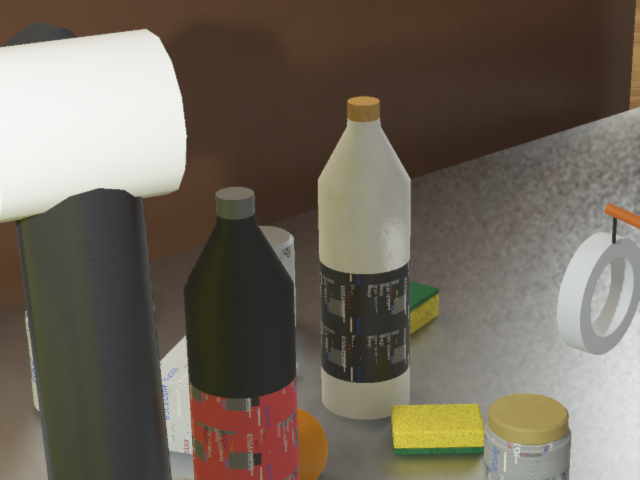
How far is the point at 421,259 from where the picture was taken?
5.992 ft

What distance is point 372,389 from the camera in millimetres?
1440

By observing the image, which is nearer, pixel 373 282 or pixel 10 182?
pixel 10 182

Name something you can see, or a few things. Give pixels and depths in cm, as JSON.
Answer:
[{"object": "bottle", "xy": [241, 351], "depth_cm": 115.3}, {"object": "jar", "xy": [527, 439], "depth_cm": 123.7}]

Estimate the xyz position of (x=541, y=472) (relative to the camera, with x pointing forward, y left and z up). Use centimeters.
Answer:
(124.5, -18.6, -19.5)

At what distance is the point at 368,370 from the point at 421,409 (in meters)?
0.063

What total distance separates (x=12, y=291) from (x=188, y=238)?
0.856 ft

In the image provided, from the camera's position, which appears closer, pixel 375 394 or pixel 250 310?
pixel 250 310

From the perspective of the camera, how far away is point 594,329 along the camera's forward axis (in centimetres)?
138.6

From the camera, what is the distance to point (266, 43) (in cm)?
194.6

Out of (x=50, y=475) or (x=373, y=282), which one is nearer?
(x=50, y=475)

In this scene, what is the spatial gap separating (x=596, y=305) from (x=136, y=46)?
93.5cm

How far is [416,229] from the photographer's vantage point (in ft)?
6.299

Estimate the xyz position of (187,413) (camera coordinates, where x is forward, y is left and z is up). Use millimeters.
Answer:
(1379, 123, -161)

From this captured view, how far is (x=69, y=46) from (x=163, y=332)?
803 mm

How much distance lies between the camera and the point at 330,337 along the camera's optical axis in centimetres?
143.7

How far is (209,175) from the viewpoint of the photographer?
6.383 feet

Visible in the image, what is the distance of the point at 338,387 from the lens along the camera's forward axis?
4.756 ft
